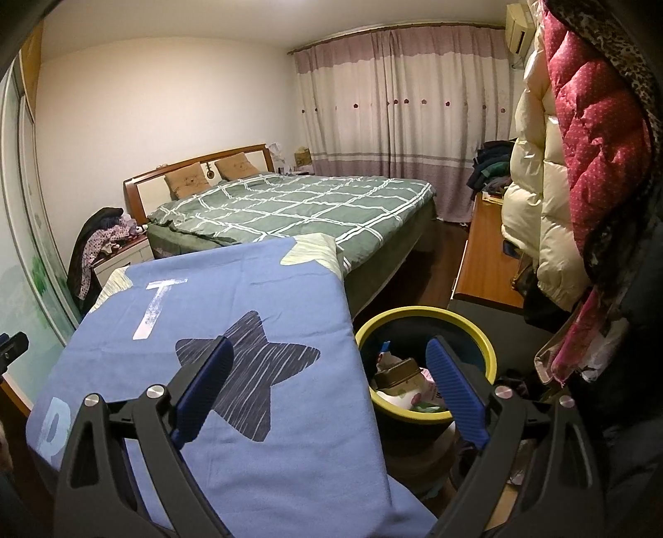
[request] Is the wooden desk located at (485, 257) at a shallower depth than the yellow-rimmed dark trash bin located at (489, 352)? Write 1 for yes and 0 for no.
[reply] 0
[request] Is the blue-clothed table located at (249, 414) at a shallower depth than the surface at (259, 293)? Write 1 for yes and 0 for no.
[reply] 1
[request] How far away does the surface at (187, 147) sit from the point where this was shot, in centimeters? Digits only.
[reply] 218.1
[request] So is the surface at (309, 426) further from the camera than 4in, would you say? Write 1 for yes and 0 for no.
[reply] 1
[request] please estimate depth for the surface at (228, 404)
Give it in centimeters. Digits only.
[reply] 24.7
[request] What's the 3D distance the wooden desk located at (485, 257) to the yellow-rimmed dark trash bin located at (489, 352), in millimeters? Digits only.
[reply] 651
